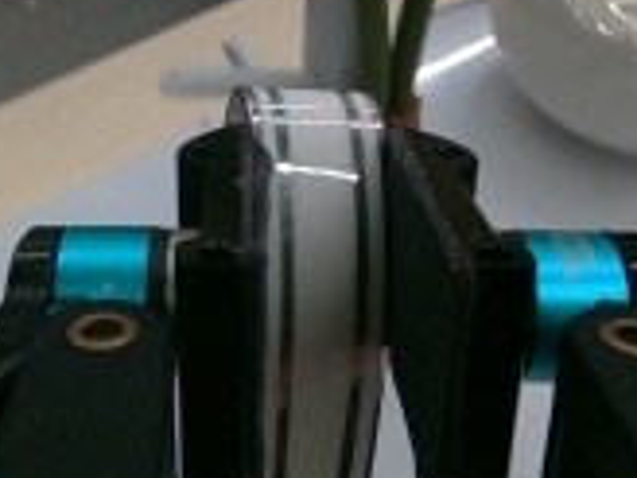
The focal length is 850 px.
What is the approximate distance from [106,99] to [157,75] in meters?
0.03

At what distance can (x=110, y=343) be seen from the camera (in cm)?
7.0

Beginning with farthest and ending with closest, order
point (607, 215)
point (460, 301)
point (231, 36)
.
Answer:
point (231, 36), point (607, 215), point (460, 301)

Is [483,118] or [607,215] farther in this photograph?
[483,118]

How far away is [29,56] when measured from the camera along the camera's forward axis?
1286 mm

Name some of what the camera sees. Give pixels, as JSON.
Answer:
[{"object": "silvery key ring", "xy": [308, 293]}]

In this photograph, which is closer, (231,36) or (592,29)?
(592,29)

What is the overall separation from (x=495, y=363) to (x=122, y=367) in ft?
0.11

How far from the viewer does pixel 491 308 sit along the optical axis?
7.9cm

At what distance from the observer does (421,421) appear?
8.9 cm

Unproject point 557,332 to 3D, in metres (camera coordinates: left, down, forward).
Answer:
(-0.022, 0.008, 0.082)

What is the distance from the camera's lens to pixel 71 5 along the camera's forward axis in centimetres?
135.4

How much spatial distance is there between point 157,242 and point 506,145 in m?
0.30

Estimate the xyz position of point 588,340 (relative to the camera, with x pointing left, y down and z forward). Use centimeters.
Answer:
(-2.2, 0.8, 7.4)

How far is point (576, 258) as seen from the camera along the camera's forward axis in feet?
0.28

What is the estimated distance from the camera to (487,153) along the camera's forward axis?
1.209 feet

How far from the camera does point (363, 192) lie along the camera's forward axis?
0.10 meters

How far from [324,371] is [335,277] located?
0.040 feet
